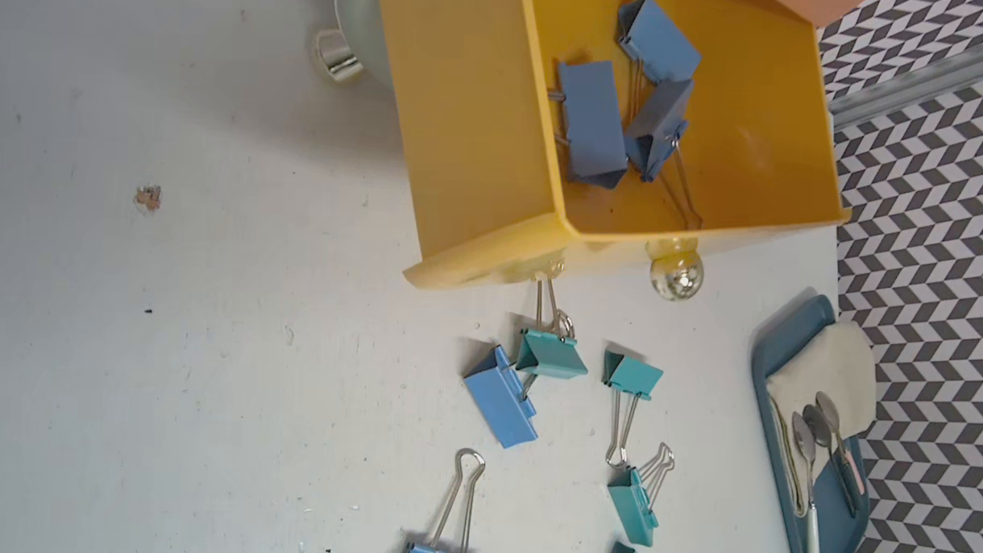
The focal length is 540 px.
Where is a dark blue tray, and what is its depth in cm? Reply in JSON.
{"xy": [783, 340], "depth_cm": 60.7}
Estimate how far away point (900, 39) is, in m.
0.697
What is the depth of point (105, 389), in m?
0.214
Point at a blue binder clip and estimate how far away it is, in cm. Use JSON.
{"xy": [493, 384], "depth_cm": 32.2}
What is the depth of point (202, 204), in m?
0.241
